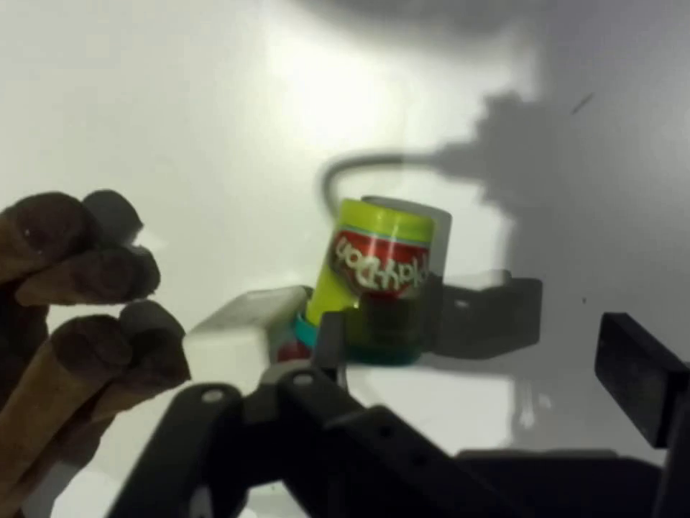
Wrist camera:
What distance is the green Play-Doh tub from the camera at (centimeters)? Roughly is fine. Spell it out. eighteen centimetres
